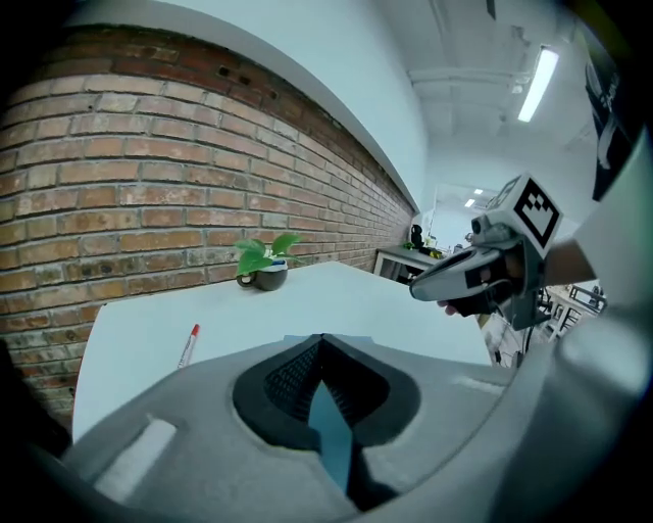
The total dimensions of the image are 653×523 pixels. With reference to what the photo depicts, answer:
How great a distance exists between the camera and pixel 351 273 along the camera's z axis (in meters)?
0.608

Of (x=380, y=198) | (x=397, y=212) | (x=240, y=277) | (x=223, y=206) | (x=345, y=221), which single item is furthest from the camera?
(x=397, y=212)

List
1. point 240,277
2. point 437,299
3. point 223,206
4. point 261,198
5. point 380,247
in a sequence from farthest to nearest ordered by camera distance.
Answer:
point 380,247
point 261,198
point 223,206
point 240,277
point 437,299

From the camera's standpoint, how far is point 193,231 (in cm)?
35.8

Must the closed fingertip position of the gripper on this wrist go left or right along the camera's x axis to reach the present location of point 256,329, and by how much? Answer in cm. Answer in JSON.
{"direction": "left", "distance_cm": 11.9}

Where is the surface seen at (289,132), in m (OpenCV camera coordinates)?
(-0.129, -0.489, 0.488)

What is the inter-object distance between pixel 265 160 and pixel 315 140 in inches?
11.27

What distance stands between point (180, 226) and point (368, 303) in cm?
54.9

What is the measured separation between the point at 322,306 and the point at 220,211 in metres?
0.402

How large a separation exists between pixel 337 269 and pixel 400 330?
1.233ft

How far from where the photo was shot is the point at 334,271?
0.600 meters

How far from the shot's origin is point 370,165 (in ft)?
3.338

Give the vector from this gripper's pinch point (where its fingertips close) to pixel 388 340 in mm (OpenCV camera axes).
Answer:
(112, 97, 142)

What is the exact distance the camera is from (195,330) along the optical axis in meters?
0.186

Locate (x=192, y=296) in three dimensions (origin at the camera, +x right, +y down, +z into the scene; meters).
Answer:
(-0.284, 0.082, 0.272)

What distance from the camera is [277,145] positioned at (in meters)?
0.474

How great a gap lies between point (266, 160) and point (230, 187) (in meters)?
0.163

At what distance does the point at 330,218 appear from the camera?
81.4 centimetres

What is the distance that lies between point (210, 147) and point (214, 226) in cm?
23.2

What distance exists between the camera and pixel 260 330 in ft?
0.768

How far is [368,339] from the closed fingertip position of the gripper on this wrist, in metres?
0.173

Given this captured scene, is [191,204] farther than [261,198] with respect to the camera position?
No

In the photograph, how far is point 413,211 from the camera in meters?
2.670

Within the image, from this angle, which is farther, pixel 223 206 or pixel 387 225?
pixel 387 225

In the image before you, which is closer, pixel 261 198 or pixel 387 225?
pixel 261 198

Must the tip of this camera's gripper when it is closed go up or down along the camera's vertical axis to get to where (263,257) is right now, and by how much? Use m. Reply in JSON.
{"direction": "up", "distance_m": 0.056}

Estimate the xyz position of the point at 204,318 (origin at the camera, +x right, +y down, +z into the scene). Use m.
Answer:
(-0.210, 0.105, 0.225)
